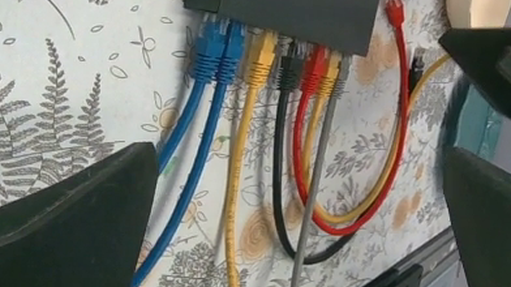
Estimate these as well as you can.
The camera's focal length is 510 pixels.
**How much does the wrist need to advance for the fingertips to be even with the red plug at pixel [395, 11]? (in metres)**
0.250

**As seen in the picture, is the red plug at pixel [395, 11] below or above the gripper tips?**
Above.

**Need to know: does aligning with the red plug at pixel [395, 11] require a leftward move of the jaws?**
No.

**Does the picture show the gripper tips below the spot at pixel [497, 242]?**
No.

